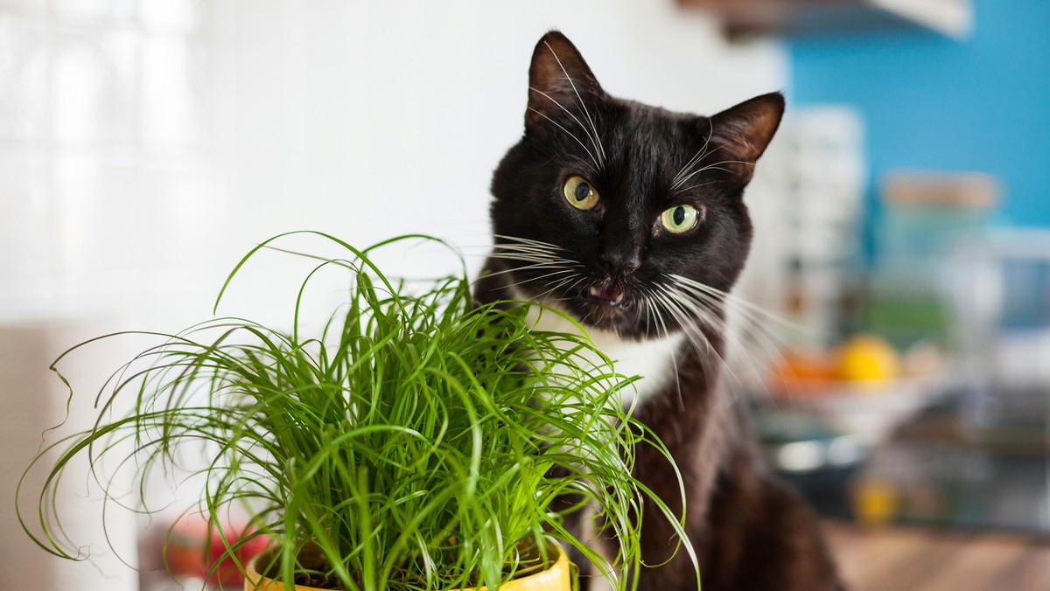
Seen from the camera, which is farther off, the yellow lemon near 868,359 or pixel 16,143? Answer: The yellow lemon near 868,359.
Guess how far pixel 266,156 is from the lens. Answer: Approximately 0.998 meters.
Would you say pixel 821,191 or pixel 332,109 is farther from the camera? Answer: Pixel 821,191.
